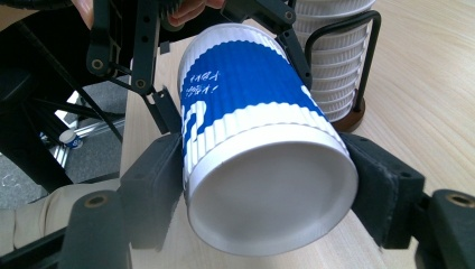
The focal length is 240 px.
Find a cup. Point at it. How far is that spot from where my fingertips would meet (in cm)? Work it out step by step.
Where the fingertips would meet: at (256, 148), depth ≈ 11.2 cm
Cup: at (271, 176), depth ≈ 7.4 cm
Forward = object depth - fingertip depth = 7.4 - 11.2 = -3.8 cm
Right of the fingertips ≈ 0.2 cm
Down from the fingertips ≈ 0.6 cm
Distance = √(forward² + right² + down²) = √((-3.8)² + 0.2² + 0.6²) = 3.9 cm
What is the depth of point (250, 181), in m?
0.07
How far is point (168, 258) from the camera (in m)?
0.22
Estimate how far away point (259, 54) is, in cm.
10.4
